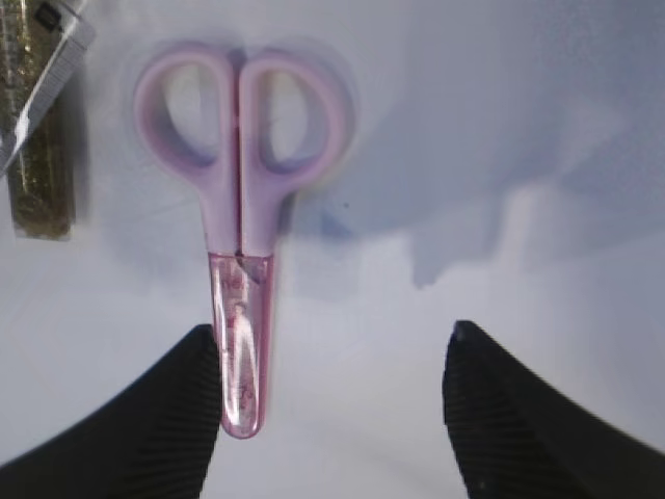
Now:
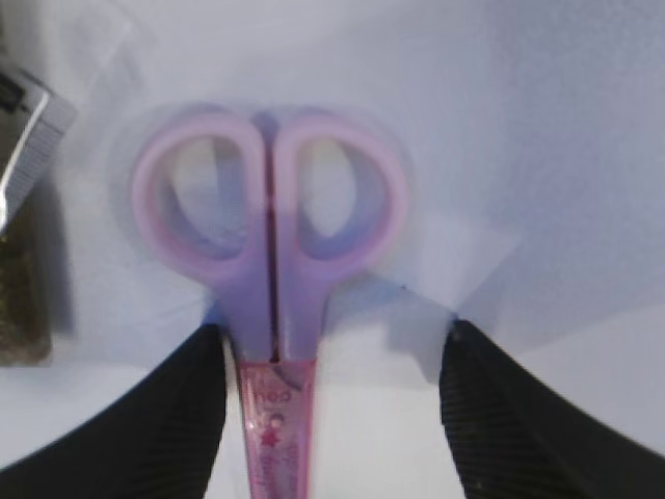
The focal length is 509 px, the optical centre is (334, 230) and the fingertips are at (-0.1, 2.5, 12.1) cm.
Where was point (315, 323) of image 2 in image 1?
[270, 226]
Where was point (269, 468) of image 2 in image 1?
[233, 349]
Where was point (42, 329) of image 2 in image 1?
[62, 209]
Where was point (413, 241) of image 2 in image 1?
[352, 165]
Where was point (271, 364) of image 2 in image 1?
[236, 257]
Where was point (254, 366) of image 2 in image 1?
[222, 257]
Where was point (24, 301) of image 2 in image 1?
[51, 183]
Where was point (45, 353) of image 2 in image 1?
[64, 230]
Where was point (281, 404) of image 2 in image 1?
[243, 292]
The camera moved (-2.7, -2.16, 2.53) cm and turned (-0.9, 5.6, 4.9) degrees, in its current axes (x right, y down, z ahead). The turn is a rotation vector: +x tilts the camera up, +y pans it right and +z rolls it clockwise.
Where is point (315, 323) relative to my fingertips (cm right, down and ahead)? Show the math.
Match in image 1: (270, 226)
Lens distortion: small
With the camera's turn undone = (270, 226) rotated by (0.9, -5.6, -4.9) degrees = (218, 226)
Parallax in x = 218 - 315 = -97 px
Pixels from centre = 218 - 334 = -116 px
Depth = (focal length × move right - pixels from centre × move ahead) / parallax = (509 × (-2.7) - (-116) × 2.53) / (-97) = (-1374.3 - (-293.48)) / (-97) = -1080.82 / (-97) = 11.1 cm
Right of the camera = (x - centre x) × depth / focal length = (315 - 334) × 11.1 / 509 = -0.4 cm
Down from the camera = (y - centre y) × depth / focal length = (323 - 230) × 11.1 / 509 = 2.0 cm
From the fingertips = (right, down, depth) - fingertips = (-0.4, 2.0, 11.1) - (-0.1, 2.5, 12.1) = (-0.3, -0.5, -1.0) cm
Between the fingers? yes
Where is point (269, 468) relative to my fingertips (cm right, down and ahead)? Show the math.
Match in image 1: (233, 349)
Lens distortion: small
With the camera's turn undone = (233, 349) rotated by (0.9, -5.6, -4.9) degrees = (191, 354)
Parallax in y = 354 - 468 = -114 px
Pixels from centre = 354 - 230 = 124 px
Depth = (focal length × move down - pixels from centre × move ahead) / parallax = (509 × (-2.16) - 124 × 2.53) / (-114) = (-1099.44 - 313.72) / (-114) = -1413.16 / (-114) = 12.4 cm
Right of the camera = (x - centre x) × depth / focal length = (269 - 334) × 12.4 / 509 = -1.6 cm
Down from the camera = (y - centre y) × depth / focal length = (468 - 230) × 12.4 / 509 = 5.8 cm
From the fingertips = (right, down, depth) - fingertips = (-1.6, 5.8, 12.4) - (-0.1, 2.5, 12.1) = (-1.5, 3.3, 0.3) cm
Between the fingers? no
